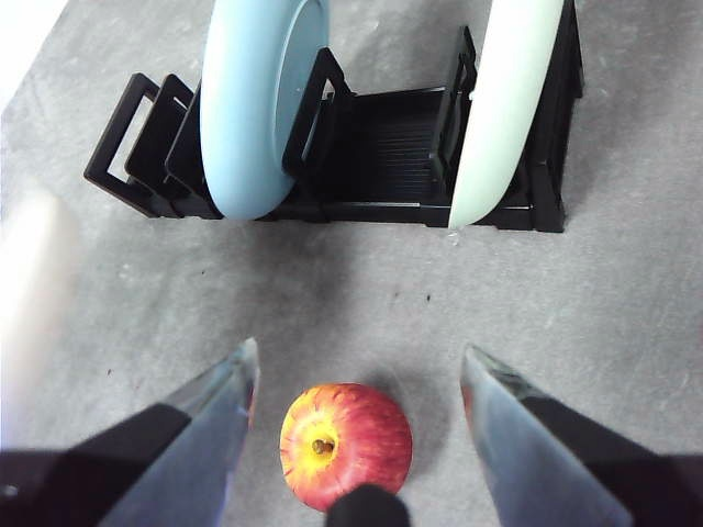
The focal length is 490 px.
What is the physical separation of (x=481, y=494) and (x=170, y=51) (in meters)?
0.61

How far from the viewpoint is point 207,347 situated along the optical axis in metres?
0.41

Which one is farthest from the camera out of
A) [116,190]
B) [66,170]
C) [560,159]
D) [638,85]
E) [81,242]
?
[66,170]

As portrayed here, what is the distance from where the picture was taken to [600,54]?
355 mm

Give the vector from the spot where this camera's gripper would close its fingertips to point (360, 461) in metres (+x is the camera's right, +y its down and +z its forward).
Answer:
(0.000, 0.076, 0.119)

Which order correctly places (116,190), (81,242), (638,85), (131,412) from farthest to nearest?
(81,242) → (116,190) → (131,412) → (638,85)

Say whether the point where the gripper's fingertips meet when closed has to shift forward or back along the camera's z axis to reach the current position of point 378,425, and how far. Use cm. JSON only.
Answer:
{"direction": "forward", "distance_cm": 12.7}

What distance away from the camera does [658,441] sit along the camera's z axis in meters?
0.25

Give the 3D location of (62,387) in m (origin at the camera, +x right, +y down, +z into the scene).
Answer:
(-0.277, 0.116, 0.462)

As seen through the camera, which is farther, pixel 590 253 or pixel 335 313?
pixel 335 313

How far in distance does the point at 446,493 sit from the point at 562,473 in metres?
0.22

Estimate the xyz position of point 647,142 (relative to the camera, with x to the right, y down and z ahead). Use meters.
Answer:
(0.182, -0.076, 0.315)

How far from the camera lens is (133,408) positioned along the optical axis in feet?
1.36

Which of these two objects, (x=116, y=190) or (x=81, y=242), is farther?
(x=81, y=242)

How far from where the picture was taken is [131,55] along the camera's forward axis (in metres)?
0.67

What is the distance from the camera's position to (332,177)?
398 millimetres

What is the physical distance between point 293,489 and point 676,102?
329mm

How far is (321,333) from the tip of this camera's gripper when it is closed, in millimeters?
234

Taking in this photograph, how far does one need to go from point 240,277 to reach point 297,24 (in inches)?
8.21

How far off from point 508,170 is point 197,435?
18.1 centimetres

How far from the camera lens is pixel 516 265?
32.1 cm

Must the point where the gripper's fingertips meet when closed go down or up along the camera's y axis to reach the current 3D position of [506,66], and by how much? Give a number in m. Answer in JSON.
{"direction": "up", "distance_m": 0.100}

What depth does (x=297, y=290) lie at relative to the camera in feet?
1.28

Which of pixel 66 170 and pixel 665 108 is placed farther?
pixel 66 170

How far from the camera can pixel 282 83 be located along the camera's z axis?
308 millimetres

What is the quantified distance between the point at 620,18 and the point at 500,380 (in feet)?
1.18

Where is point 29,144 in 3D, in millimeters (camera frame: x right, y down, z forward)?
(-461, -164, 692)
